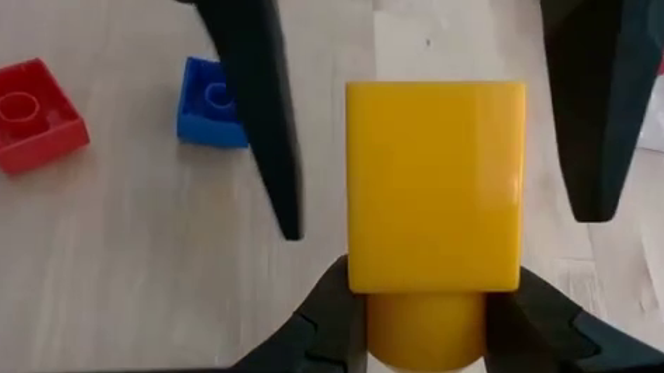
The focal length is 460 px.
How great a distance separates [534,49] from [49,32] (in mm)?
297

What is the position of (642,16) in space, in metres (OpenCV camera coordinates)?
(0.062, -0.034, 0.086)

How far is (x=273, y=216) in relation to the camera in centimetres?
21.3

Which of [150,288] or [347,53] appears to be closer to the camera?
[150,288]

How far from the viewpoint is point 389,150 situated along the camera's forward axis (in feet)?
0.255

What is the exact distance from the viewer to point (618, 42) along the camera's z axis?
8.7 centimetres

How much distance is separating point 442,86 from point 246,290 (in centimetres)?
14.6

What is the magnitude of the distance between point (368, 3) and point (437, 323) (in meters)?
0.248

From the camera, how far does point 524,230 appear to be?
0.843 feet

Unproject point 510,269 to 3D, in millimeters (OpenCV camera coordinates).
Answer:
(32, 15, 78)

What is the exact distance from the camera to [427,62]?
0.932 ft

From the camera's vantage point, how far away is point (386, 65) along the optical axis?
272 millimetres

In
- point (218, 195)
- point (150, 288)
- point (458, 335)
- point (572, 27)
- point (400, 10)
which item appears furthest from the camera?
point (400, 10)

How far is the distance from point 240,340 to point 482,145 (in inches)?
5.74

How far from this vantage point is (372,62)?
0.883 feet

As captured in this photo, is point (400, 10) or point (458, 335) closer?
point (458, 335)

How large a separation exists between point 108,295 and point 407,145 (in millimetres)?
150

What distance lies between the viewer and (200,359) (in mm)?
181

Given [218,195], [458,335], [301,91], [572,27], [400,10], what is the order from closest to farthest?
[458,335]
[572,27]
[218,195]
[301,91]
[400,10]

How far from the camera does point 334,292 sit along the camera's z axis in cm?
8.3

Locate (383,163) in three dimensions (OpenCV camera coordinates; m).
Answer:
(0.009, -0.004, 0.078)

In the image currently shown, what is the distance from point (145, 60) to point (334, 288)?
18.2 cm
